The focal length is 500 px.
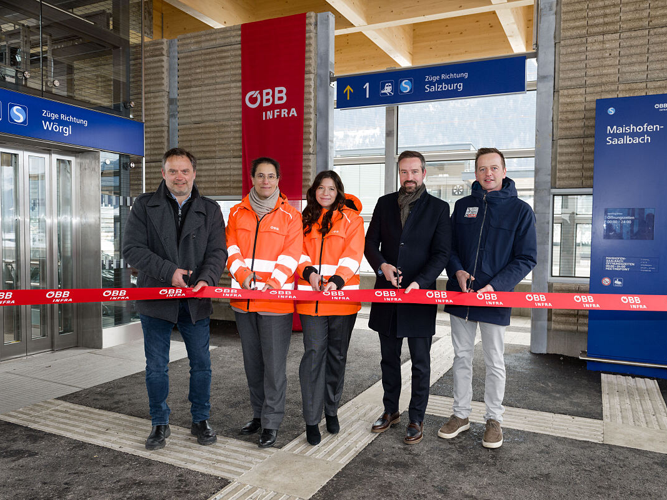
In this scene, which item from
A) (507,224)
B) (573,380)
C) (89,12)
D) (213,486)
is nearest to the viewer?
(213,486)

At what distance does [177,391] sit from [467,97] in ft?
14.9

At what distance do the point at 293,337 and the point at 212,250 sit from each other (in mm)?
3476

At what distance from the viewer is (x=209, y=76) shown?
296 inches

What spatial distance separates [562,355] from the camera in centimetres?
560

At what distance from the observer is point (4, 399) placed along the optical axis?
165 inches

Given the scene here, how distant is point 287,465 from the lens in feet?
9.50

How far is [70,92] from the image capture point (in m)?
5.79

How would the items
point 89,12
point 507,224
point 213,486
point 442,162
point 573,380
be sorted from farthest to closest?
point 442,162, point 89,12, point 573,380, point 507,224, point 213,486

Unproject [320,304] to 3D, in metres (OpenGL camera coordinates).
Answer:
(-0.08, -0.33, -3.08)

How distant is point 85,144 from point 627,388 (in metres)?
6.16

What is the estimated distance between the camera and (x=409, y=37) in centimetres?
903

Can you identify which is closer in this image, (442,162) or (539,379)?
(539,379)

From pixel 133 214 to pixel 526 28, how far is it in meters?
7.78

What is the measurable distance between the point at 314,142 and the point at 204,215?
3826 millimetres

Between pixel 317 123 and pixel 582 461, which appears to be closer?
pixel 582 461

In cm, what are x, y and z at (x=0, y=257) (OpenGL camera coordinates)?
(-338, -7, -519)

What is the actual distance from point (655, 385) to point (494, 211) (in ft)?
9.25

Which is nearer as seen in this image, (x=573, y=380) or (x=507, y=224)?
(x=507, y=224)

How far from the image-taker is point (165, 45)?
7.76 meters

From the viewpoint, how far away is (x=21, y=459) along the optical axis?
305 cm

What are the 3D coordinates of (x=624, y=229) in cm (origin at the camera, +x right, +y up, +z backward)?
(291, 20, -490)

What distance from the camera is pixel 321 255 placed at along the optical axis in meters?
3.21
